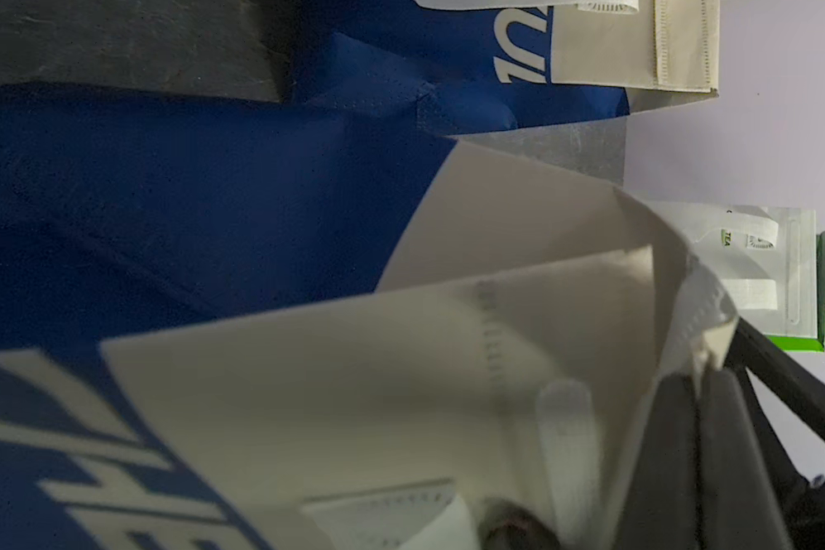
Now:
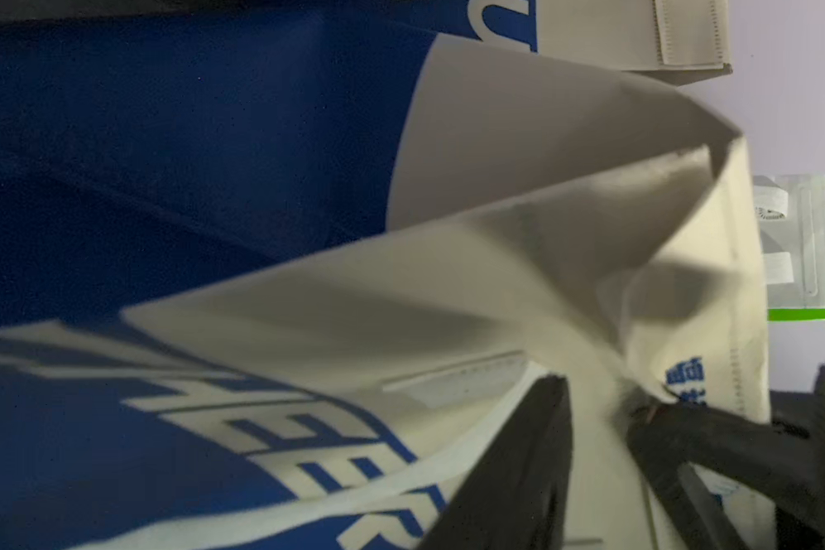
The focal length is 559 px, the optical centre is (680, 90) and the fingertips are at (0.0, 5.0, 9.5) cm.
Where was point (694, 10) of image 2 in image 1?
[689, 40]
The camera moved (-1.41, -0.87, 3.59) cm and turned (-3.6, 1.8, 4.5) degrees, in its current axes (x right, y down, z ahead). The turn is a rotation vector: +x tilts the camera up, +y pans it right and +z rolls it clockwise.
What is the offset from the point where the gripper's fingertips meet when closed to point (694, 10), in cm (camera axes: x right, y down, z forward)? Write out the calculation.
Same point in image 1: (689, 40)
Lens distortion: small
Corrected for the turn = (689, 40) rotated by (3.6, -1.8, -4.5) degrees = (666, 5)
Disparity in x = 666 - 694 = -28 px
Pixels from centre = 666 - 680 = -14 px
Depth = (focal length · move right - pixels from centre · move ahead) / disparity = (559 · (-1.41) - (-14) · 3.59) / (-28) = (-788.19 - (-50.26)) / (-28) = -737.93 / (-28) = 26.4 cm
Right of the camera ≈ 0.7 cm
Down from the camera ≈ -3.5 cm
Offset = (right, down, depth) - fingertips = (0.7, -3.5, 26.4) - (0.0, 5.0, 9.5) = (0.7, -8.5, 16.9) cm
Between the fingers? no
